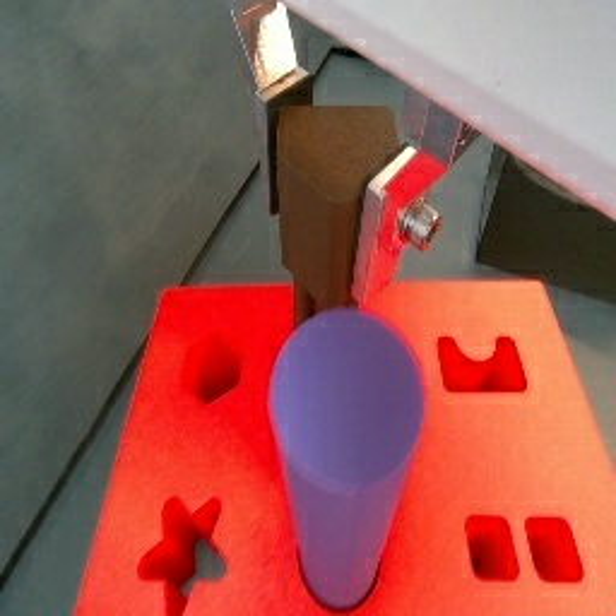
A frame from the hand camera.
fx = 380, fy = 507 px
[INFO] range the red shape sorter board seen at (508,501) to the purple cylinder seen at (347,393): 4.9 inches
